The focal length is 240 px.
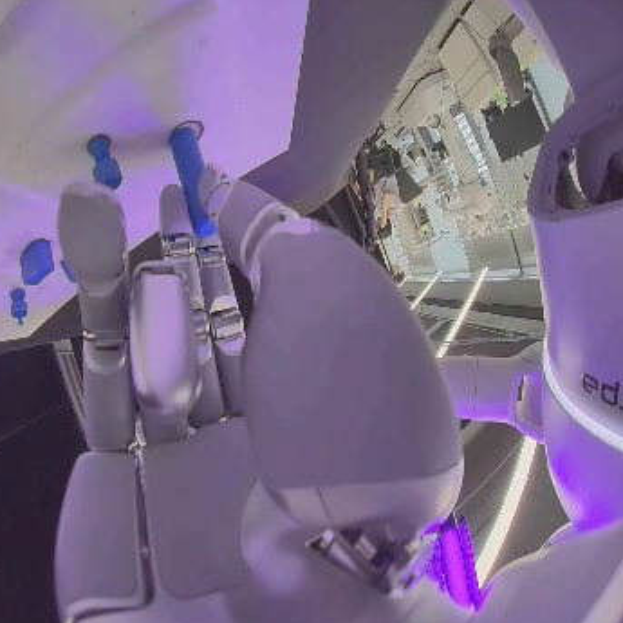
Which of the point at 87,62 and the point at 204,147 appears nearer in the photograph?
the point at 87,62

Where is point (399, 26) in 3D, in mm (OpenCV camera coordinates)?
(81, -176, 136)

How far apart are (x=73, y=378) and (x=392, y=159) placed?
321.5 centimetres

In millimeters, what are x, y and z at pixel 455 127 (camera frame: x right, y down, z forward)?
(1826, -1675, 2367)

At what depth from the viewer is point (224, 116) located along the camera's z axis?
127 millimetres

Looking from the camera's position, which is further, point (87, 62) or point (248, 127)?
point (248, 127)

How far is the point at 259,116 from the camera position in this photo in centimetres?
15.0

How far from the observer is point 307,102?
172 mm

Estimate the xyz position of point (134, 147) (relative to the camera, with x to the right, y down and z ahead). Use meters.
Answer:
(-0.094, -0.070, 0.095)

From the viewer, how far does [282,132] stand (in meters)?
0.194

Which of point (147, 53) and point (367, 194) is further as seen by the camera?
point (367, 194)

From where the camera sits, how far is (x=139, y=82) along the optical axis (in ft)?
0.218

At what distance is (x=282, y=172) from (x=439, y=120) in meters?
3.128

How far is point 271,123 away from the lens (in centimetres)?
16.9

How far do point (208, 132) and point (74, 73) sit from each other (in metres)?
0.093

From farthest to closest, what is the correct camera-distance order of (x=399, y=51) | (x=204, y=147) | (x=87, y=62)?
1. (x=399, y=51)
2. (x=204, y=147)
3. (x=87, y=62)

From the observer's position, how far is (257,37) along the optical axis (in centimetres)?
8.8

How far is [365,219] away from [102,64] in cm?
68.9

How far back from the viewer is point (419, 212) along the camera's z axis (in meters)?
3.433

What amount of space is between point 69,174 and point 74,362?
1007mm

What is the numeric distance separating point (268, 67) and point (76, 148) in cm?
11.2

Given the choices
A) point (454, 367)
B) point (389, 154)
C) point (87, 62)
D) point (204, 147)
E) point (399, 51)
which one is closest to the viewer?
point (87, 62)

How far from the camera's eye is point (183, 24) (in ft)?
0.193
